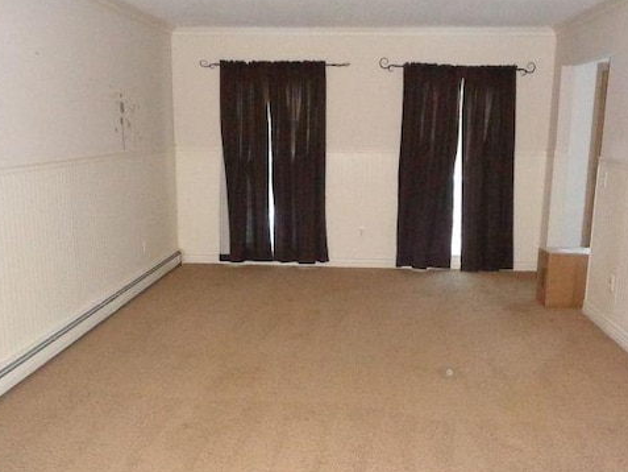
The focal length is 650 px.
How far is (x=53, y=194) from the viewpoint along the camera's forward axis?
12.3 feet

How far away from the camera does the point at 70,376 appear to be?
3.48 meters

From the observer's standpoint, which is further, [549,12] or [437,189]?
[437,189]

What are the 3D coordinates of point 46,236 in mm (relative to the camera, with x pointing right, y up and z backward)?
(-1513, -5, -3686)

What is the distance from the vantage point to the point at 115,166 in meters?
4.69

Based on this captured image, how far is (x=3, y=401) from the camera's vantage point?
10.4 ft

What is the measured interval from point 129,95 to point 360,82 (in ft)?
6.74

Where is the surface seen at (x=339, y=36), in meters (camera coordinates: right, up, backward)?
(0.22, 1.76, -5.80)

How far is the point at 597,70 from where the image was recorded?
5.55 metres

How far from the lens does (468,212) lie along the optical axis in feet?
19.2

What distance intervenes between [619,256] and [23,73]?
366cm

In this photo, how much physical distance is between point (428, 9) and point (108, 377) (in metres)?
3.35

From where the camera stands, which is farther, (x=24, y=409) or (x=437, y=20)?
(x=437, y=20)

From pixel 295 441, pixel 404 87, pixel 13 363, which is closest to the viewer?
pixel 295 441

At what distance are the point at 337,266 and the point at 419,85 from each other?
180cm

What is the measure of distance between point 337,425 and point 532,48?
412cm

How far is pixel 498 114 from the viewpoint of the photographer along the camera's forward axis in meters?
5.72

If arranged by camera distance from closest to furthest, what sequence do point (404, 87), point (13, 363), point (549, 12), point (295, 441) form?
1. point (295, 441)
2. point (13, 363)
3. point (549, 12)
4. point (404, 87)

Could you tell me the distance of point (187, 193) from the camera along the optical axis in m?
6.19

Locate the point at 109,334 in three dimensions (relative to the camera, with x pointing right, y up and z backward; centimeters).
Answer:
(-132, -63, -417)

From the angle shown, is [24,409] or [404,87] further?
[404,87]

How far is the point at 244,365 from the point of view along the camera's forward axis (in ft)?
12.0

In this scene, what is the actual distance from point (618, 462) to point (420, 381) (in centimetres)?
108
